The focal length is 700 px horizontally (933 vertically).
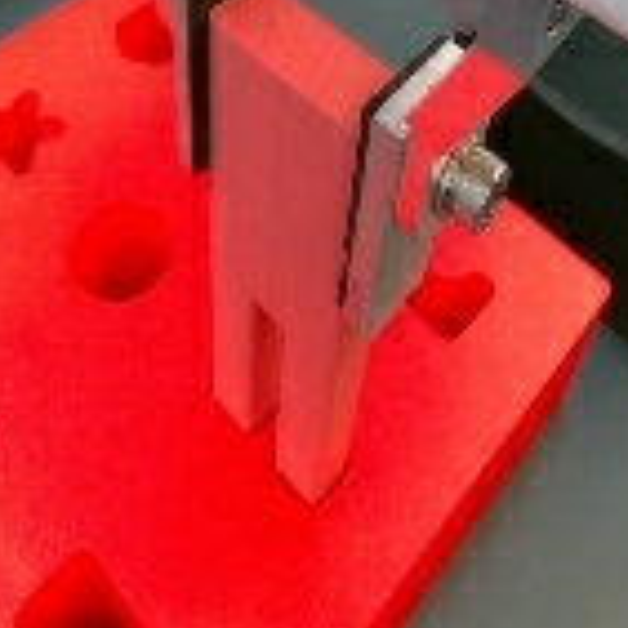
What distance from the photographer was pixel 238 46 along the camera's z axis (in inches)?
4.98

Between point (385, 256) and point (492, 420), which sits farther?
point (492, 420)

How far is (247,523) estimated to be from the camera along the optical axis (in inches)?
7.31

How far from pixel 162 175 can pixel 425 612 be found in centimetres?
14.4

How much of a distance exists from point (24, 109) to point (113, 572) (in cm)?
15.2

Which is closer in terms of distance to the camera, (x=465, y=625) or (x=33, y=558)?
(x=33, y=558)

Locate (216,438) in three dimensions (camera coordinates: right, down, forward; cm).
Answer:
(-2.8, 2.7, 19.7)

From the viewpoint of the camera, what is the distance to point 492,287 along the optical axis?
0.236 m

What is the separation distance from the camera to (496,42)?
0.328 feet

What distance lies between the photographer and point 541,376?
218mm

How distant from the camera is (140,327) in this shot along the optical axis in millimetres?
215

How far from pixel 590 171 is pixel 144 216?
16.6 cm

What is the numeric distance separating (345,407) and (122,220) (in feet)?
0.380

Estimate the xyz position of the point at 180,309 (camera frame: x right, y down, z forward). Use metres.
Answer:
(-0.043, -0.001, 0.219)

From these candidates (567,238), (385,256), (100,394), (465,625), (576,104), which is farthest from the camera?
(576,104)

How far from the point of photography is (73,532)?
0.589ft

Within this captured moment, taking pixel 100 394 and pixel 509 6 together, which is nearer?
pixel 509 6

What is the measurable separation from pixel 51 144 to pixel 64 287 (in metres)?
0.055

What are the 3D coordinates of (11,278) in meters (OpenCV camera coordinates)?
(-0.099, -0.009, 0.220)

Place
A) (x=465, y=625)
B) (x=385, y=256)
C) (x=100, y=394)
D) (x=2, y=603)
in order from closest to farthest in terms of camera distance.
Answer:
(x=385, y=256), (x=2, y=603), (x=100, y=394), (x=465, y=625)

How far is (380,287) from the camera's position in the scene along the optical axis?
0.418ft

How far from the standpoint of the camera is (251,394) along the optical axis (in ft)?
0.610
